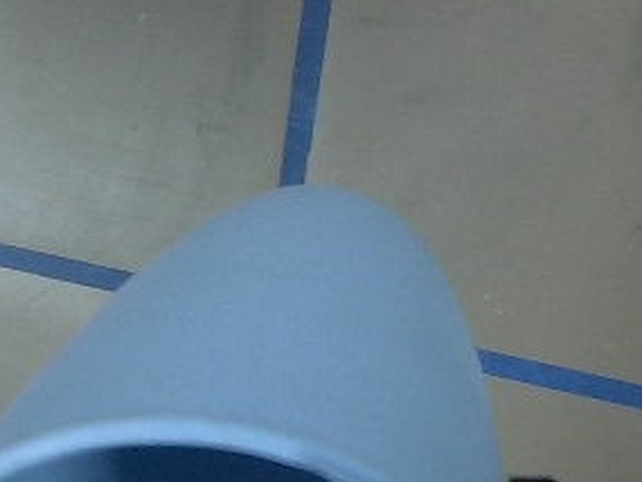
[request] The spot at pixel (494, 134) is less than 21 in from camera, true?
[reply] Yes.
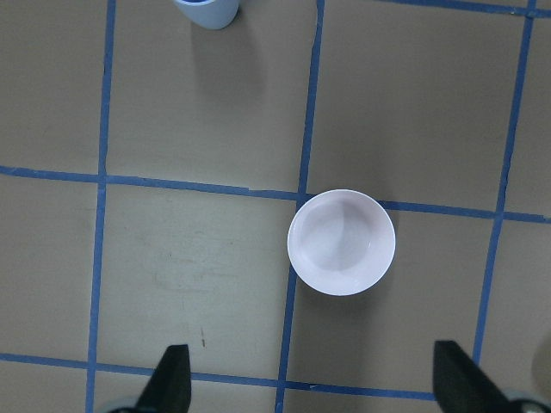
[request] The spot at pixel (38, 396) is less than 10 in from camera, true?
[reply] No.
